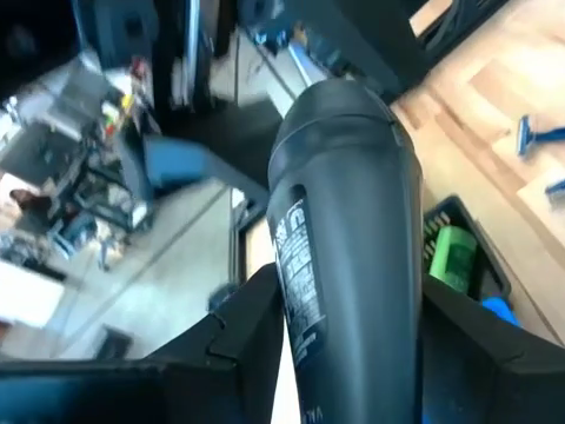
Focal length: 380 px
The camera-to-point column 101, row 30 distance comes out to 138 mm.
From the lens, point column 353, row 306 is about 71 mm away.
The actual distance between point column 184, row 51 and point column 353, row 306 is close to 124 mm.
